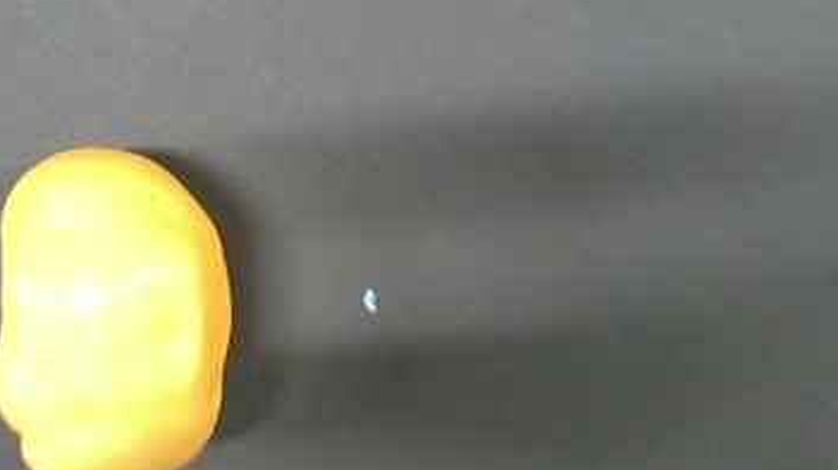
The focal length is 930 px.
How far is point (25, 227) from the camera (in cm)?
23.9
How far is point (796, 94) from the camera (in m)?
0.263
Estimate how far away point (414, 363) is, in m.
0.283
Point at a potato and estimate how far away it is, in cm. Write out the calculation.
Pixel: (115, 320)
Endpoints: (2, 317), (233, 331)
Size in the image = √((233 - 2)² + (331 - 317)²) = 231 px
Actual size ≈ 6.1 cm
Depth = focal length · actual size / size in the image = 930 · 6.1 / 231 = 24.6 cm
